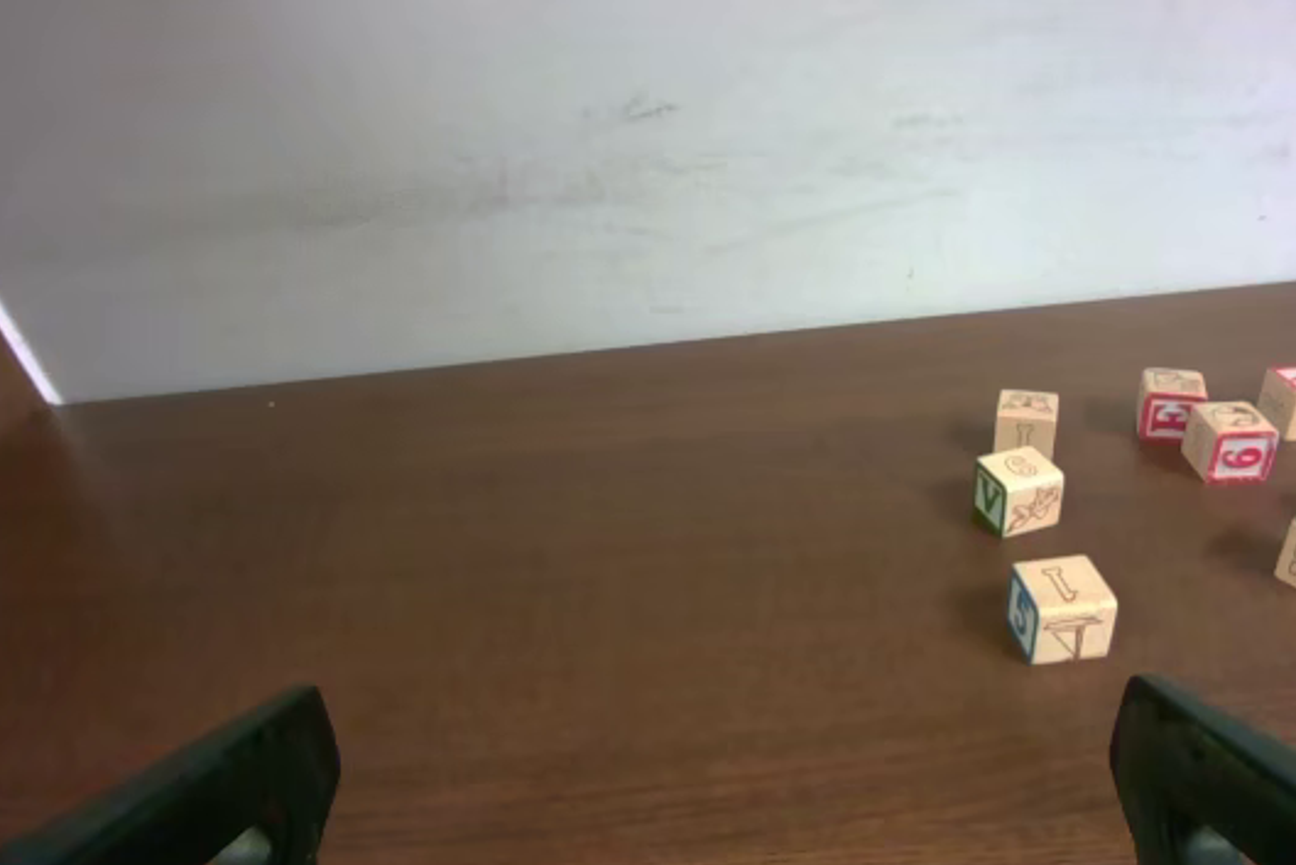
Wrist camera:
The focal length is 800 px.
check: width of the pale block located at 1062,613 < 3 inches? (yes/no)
Yes.
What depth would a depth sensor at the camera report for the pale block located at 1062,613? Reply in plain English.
Depth: 12 inches.
